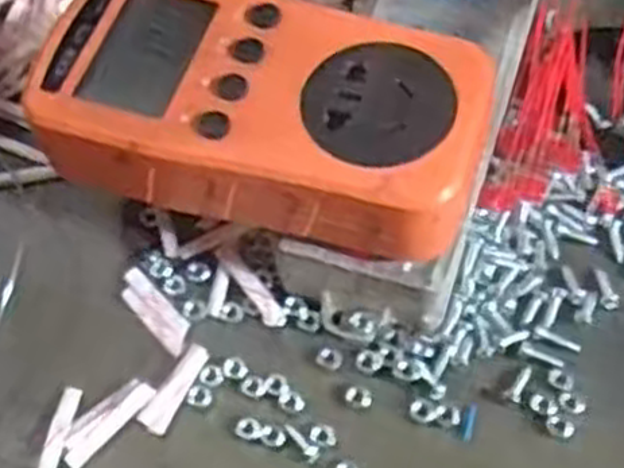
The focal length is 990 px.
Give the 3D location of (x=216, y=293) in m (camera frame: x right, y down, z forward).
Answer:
(-0.030, 0.018, 0.307)

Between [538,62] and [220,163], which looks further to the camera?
[538,62]

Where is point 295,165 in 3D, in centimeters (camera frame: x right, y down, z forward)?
(-0.4, -1.8, 25.5)

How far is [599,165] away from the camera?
32.1 centimetres

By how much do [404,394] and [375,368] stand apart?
0.037ft

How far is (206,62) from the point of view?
0.892ft

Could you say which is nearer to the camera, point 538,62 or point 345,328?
point 345,328

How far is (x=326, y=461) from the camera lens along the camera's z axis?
0.28 metres

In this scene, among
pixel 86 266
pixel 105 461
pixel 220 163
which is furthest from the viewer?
pixel 86 266

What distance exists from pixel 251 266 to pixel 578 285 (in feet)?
0.33

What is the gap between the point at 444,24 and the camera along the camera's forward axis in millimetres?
320

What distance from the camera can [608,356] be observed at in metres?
0.30

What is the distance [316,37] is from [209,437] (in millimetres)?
118

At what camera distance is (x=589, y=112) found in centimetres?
33.3

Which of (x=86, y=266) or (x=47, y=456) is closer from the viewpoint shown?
(x=47, y=456)

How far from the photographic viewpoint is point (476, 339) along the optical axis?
0.971 ft

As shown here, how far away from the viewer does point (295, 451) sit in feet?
0.93

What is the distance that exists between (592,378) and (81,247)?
16.3 cm

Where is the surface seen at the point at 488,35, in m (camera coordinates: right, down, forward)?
(0.056, -0.063, 0.316)

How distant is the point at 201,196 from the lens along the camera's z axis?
0.27 meters

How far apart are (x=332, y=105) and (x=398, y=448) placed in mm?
99

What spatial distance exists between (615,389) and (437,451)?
0.182 feet

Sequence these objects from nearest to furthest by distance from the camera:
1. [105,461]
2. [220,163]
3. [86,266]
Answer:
[220,163] < [105,461] < [86,266]
